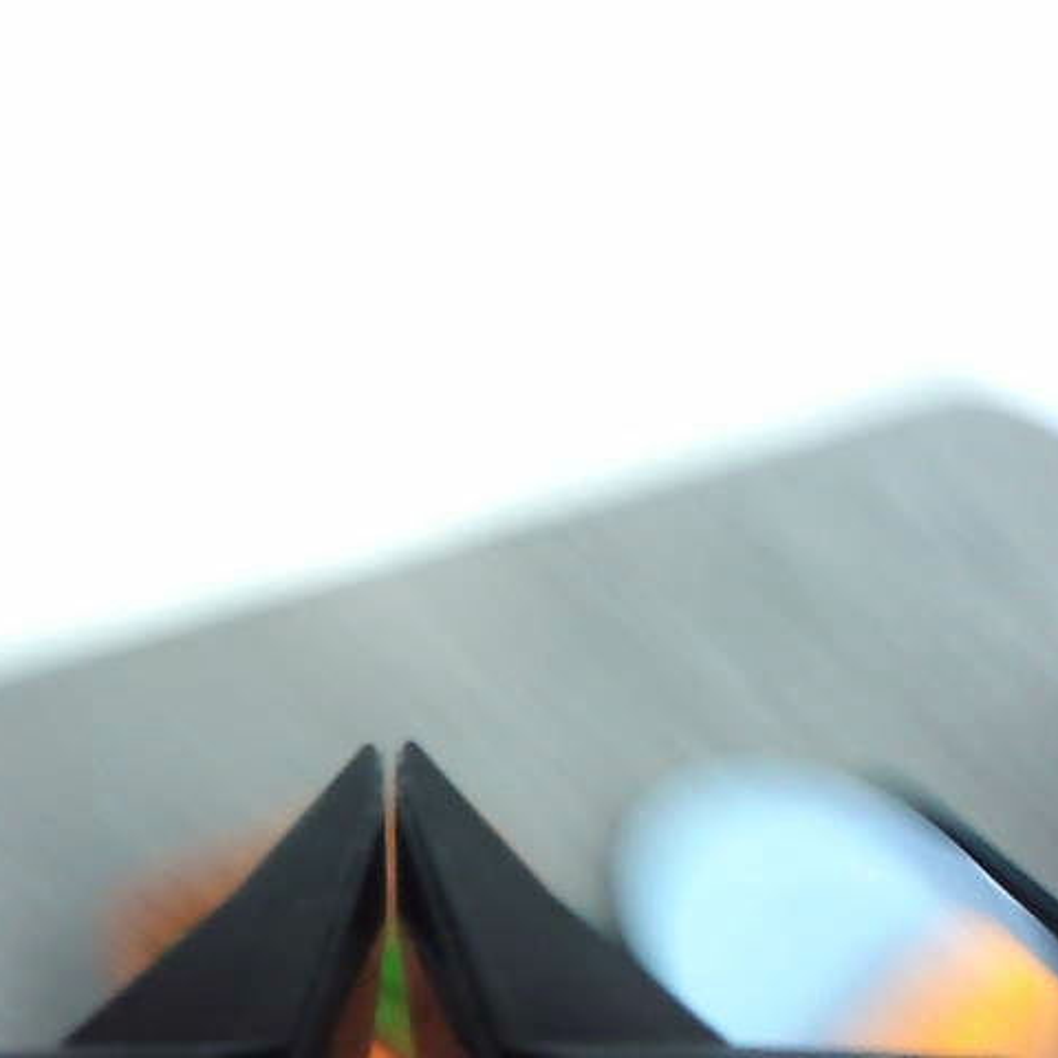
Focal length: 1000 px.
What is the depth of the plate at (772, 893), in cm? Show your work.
True size ≈ 22.7 cm
Edge pixels: (616, 898), (1037, 917)
Apparent size = √((1037 − 616)² + (917 − 898)²) = 421 px
Distance = focal length × true size ÷ apparent size = 1000 × 22.7 ÷ 421 = 53.9 cm
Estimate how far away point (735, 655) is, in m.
0.734
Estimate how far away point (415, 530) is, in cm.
87.6
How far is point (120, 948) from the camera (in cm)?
53.9
